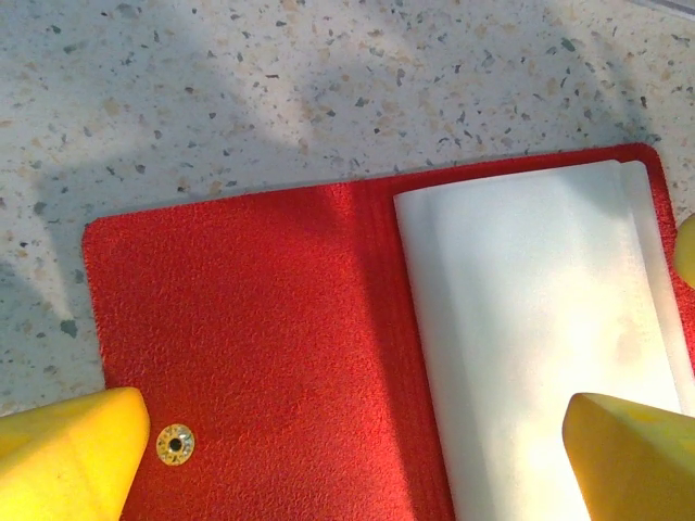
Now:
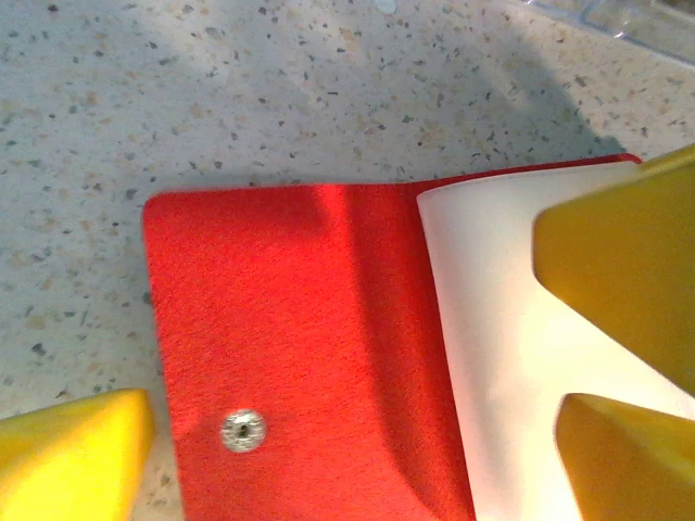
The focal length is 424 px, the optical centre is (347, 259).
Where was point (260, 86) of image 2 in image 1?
[185, 72]
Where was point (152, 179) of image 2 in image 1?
[64, 190]
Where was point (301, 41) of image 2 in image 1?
[233, 15]
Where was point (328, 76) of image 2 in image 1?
[266, 56]
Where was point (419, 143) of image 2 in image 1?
[376, 130]
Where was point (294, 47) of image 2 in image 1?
[226, 22]
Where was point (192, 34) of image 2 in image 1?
[102, 13]
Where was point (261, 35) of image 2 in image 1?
[185, 10]
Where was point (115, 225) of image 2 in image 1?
[24, 245]
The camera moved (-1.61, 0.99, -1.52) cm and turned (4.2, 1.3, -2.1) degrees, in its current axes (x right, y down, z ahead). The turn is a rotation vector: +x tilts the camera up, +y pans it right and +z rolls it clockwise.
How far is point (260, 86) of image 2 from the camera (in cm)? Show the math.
Same point in image 1: (185, 72)
Lens distortion: small
With the camera's turn undone = (185, 72) rotated by (-4.2, -1.3, 2.1) degrees = (185, 101)
Parallax in x = 185 - 260 = -75 px
Pixels from centre = 185 - 347 = -162 px
Depth = (focal length × move right - pixels from centre × move ahead) / parallax = (424 × (-1.61) - (-162) × (-1.52)) / (-75) = (-682.64 - 246.24) / (-75) = -928.88 / (-75) = 12.4 cm
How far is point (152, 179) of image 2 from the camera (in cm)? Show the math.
Same point in image 1: (64, 190)
Lens distortion: small
With the camera's turn undone = (64, 190) rotated by (-4.2, -1.3, 2.1) degrees = (55, 210)
Parallax in x = 55 - 152 = -97 px
Pixels from centre = 55 - 347 = -292 px
Depth = (focal length × move right - pixels from centre × move ahead) / parallax = (424 × (-1.61) - (-292) × (-1.52)) / (-97) = (-682.64 - 443.84) / (-97) = -1126.48 / (-97) = 11.6 cm
